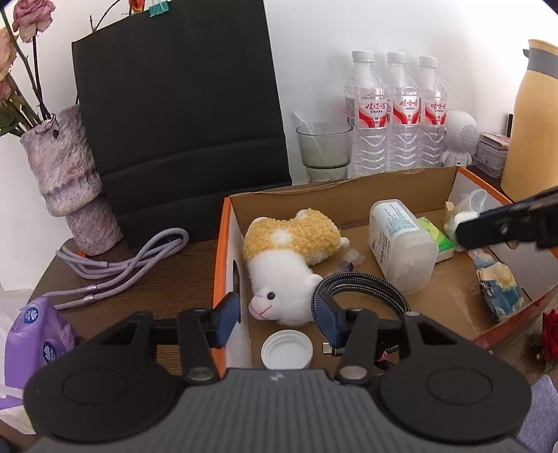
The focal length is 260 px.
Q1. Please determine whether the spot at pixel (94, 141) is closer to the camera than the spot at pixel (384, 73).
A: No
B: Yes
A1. B

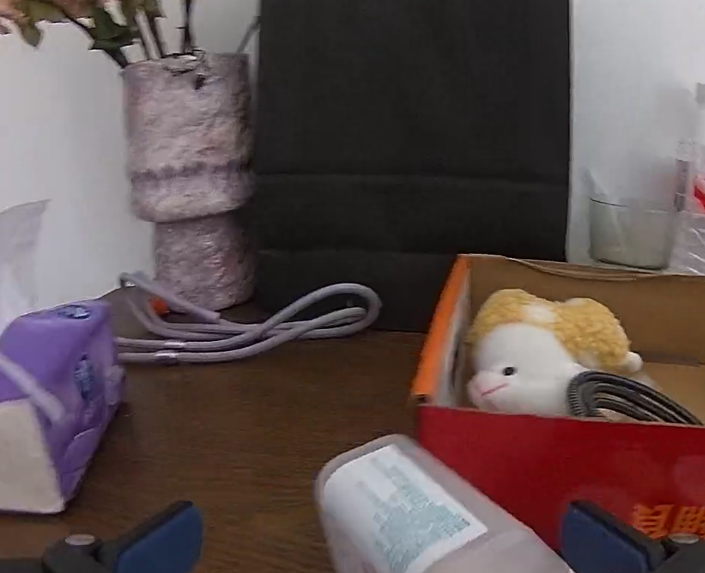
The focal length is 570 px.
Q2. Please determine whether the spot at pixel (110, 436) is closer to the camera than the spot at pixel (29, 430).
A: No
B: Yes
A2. A

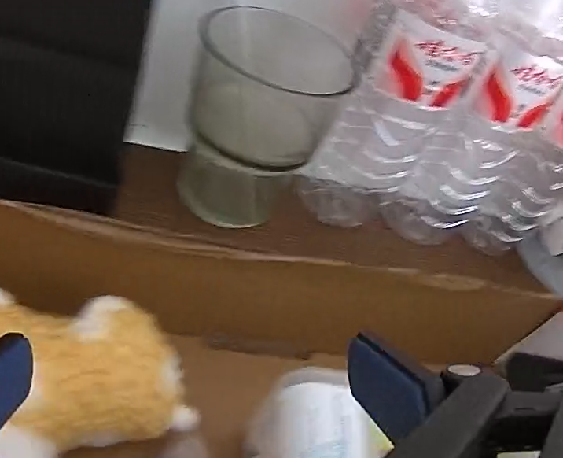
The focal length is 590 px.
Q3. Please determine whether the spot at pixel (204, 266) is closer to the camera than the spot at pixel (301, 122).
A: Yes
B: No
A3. A

